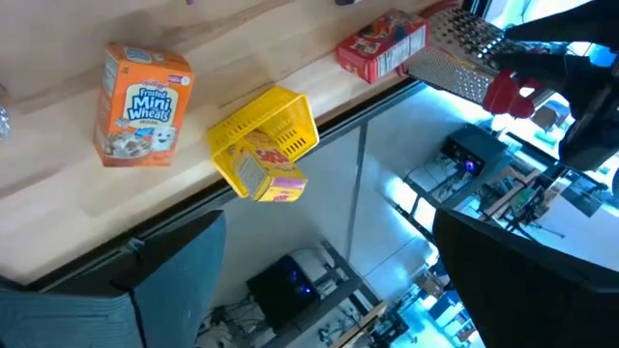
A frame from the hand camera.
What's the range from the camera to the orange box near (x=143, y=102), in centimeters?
The depth of the orange box near (x=143, y=102) is 31.4cm.
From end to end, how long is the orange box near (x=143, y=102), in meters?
Along its longest axis, the orange box near (x=143, y=102) measures 0.127m.
